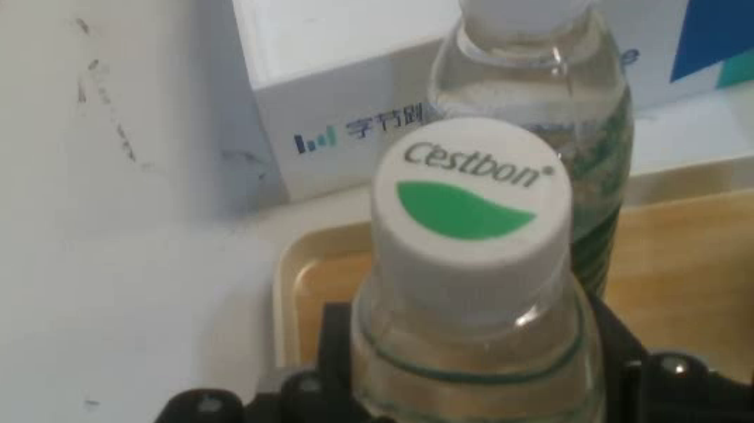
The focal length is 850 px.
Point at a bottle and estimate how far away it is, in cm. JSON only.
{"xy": [531, 56], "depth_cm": 20.1}
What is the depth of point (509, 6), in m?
0.190
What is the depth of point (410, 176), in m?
0.146
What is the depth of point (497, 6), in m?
0.192
